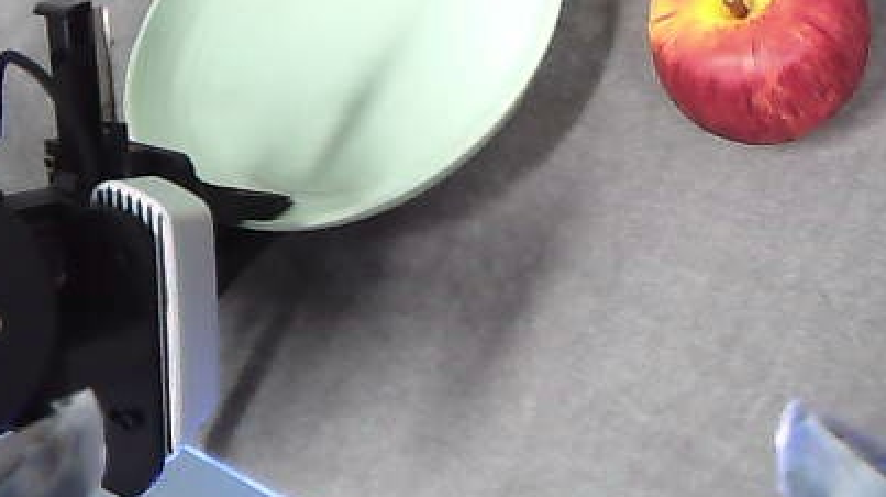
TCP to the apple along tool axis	0.196 m
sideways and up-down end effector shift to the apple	right 0.097 m, up 0.023 m
